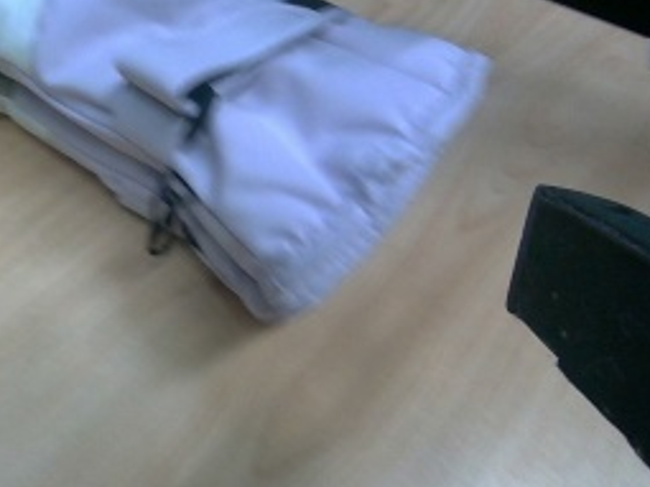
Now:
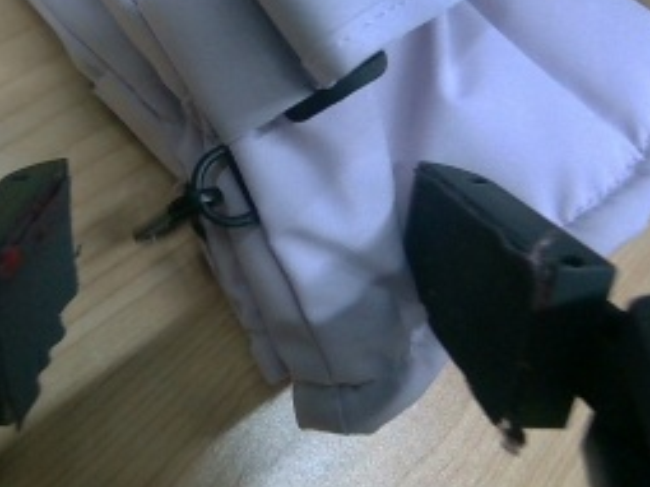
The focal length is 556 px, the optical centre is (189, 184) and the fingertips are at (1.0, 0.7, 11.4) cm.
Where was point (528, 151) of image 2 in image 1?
[374, 161]
